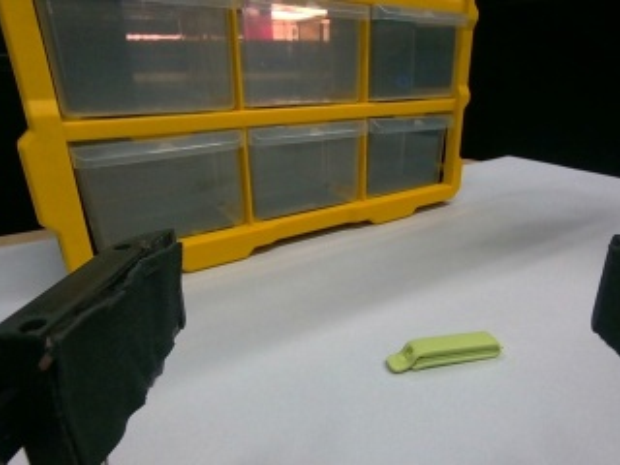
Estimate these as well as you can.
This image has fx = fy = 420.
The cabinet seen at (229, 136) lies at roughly 0.33m from the camera.
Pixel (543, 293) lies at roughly 0.29m from the camera.
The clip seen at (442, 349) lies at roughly 0.22m from the camera.
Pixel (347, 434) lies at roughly 0.19m from the camera.
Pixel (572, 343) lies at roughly 0.24m from the camera.
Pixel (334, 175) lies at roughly 0.40m from the camera.
